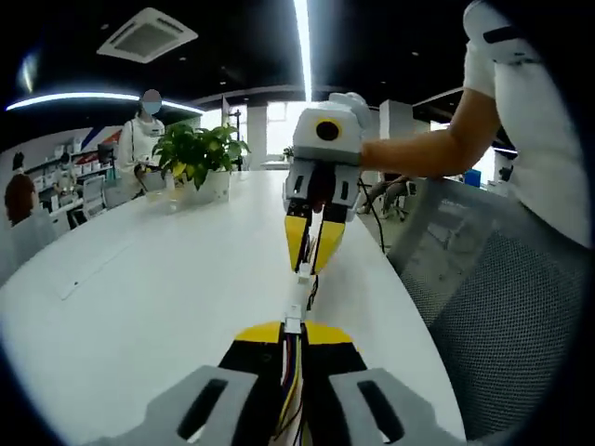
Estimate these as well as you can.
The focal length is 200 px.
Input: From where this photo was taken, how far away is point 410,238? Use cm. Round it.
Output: Depth: 30 cm.
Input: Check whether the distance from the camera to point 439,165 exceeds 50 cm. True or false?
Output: false
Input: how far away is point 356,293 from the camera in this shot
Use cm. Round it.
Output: The depth is 25 cm.
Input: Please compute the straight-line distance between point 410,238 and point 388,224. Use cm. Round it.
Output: Looks like 280 cm.
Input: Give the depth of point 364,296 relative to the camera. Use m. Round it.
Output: Looks like 0.24 m.
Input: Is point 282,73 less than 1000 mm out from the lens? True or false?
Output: false
